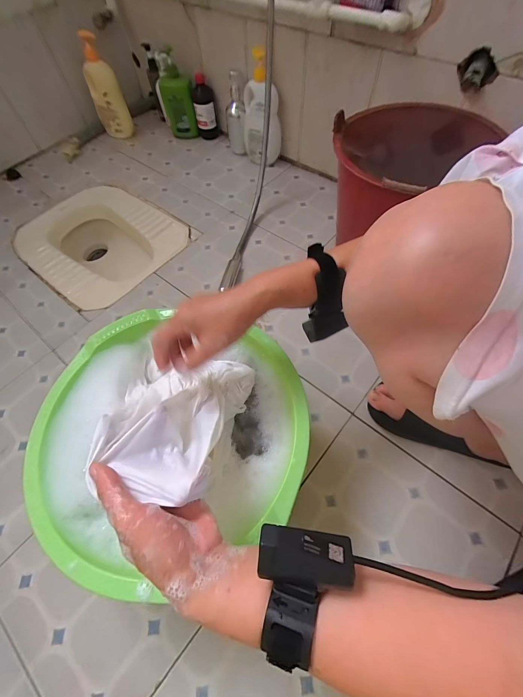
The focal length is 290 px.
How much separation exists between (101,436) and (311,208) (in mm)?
815

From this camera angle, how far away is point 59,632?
16.96 inches

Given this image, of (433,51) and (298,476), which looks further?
(433,51)

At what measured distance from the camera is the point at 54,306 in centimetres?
73.6

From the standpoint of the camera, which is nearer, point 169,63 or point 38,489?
point 38,489

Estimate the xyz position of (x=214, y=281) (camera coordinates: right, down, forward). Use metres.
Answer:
(-0.121, -0.174, 0.757)

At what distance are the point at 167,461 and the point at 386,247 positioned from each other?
0.904 feet

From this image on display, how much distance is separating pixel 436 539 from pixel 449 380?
1.316 feet

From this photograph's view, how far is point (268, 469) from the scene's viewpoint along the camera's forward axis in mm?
390

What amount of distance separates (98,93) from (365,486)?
1.37 metres

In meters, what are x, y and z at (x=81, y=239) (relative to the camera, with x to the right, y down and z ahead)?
(-0.605, -0.365, 0.988)

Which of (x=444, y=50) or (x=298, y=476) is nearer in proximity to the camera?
(x=298, y=476)

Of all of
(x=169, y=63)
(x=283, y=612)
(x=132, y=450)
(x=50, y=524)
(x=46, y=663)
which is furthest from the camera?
(x=169, y=63)

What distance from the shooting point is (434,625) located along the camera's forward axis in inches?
7.79

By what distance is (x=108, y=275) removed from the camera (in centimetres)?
106.0

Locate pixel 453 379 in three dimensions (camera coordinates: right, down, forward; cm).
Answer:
(13.4, 2.2, 20.5)

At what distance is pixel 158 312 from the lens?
488mm

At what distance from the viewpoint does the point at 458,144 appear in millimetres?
616

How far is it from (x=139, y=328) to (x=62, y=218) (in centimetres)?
69.8

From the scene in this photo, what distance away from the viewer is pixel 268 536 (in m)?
0.22

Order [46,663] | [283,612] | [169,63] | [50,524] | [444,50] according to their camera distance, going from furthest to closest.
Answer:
[169,63]
[444,50]
[46,663]
[50,524]
[283,612]

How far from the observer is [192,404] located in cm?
40.2

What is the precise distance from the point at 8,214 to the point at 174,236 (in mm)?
572
